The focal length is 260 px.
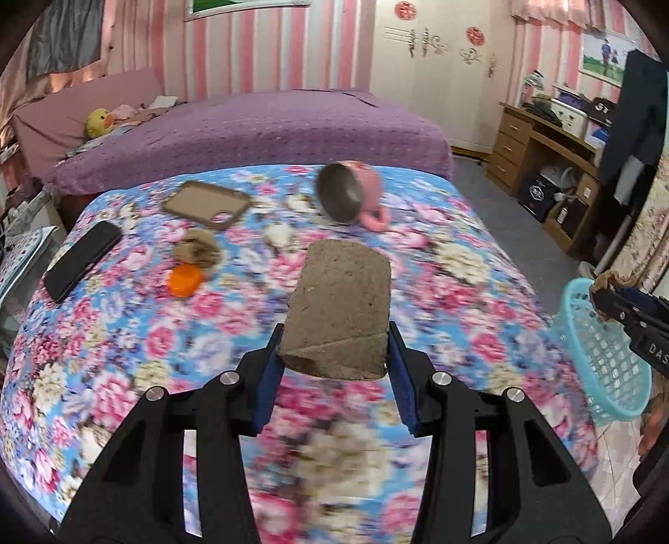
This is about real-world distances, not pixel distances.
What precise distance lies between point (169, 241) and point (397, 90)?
2.349 meters

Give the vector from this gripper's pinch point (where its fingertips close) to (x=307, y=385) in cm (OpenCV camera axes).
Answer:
(-2.0, 5.2, 4.3)

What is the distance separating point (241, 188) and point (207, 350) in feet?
0.852

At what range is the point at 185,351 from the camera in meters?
0.183

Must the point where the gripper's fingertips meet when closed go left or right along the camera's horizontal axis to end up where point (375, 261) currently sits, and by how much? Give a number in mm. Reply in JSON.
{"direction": "right", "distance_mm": 19}

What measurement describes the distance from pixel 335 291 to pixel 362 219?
0.684ft

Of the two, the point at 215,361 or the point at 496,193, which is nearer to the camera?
the point at 215,361

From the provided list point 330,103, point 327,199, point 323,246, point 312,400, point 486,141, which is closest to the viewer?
point 323,246

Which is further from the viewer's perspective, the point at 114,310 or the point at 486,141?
the point at 486,141

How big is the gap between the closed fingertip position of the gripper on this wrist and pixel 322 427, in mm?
78

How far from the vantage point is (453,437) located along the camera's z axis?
49mm

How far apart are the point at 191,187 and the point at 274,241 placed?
20.6 cm

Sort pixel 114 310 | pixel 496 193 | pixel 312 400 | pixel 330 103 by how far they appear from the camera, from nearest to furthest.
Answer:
1. pixel 312 400
2. pixel 114 310
3. pixel 330 103
4. pixel 496 193

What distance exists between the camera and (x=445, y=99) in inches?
76.57

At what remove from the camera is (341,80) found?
226.1 cm

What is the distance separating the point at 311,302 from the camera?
0.366 feet

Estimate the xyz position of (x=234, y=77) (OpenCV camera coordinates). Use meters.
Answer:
(-1.052, -1.995, 2.046)

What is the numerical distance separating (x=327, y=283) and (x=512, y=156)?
2269 mm

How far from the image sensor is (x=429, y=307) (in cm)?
23.6

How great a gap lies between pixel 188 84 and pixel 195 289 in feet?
9.902

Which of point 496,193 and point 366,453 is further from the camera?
point 496,193

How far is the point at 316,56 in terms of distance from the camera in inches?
80.13

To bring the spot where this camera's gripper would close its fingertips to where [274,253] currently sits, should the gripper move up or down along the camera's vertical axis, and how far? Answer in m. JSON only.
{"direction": "up", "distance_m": 0.049}

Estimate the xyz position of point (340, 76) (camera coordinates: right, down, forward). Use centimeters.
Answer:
(6.2, -202.6, 222.6)

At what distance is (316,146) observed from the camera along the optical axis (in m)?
0.886

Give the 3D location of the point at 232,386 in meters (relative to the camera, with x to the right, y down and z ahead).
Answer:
(-0.032, 0.037, 0.070)

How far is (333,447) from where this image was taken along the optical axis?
14.1 cm
